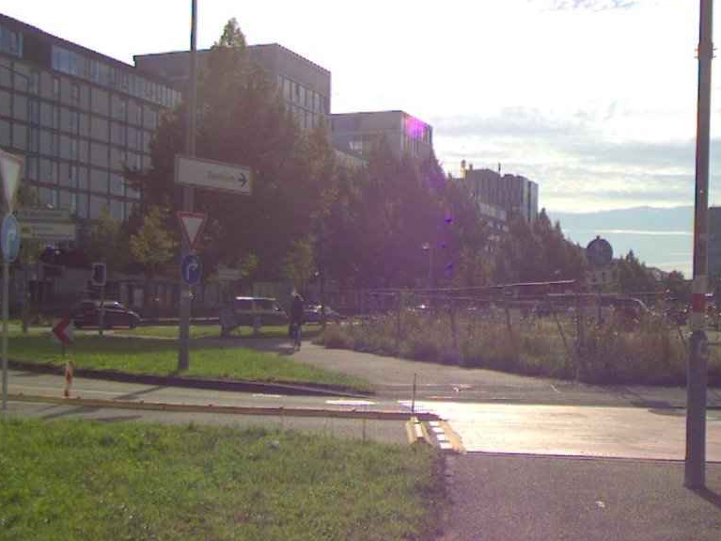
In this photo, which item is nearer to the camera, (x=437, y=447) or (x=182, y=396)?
(x=437, y=447)

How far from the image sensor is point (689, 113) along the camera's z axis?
749cm

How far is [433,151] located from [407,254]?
15.6m

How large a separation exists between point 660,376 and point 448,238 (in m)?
54.6

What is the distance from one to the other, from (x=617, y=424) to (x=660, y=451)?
7.35 feet

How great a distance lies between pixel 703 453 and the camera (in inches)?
339

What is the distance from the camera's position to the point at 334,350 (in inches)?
1017

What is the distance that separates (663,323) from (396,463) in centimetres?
1188

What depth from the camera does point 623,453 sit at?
28.1 ft

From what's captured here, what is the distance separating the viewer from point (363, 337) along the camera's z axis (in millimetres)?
29160

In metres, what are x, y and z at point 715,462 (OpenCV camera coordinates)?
(3.24, 1.68, 8.12)

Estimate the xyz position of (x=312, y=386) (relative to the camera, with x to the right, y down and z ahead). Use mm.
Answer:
(-787, 1891, 15855)

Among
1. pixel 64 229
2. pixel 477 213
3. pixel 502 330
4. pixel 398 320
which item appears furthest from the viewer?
pixel 477 213

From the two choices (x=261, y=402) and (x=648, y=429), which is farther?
(x=261, y=402)

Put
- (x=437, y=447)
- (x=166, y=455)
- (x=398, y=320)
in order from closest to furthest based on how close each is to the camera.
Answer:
(x=166, y=455) → (x=437, y=447) → (x=398, y=320)

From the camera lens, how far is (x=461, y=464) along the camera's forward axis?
26.0 ft

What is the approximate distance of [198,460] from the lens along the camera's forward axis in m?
7.17

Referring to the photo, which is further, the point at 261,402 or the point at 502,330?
the point at 502,330

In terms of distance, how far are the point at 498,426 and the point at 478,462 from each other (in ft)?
8.06

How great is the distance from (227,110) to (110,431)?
121ft

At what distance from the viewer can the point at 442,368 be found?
63.3 ft

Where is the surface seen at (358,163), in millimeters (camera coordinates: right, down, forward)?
(-14, -7286, 66382)

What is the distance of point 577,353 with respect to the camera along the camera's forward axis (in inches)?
742
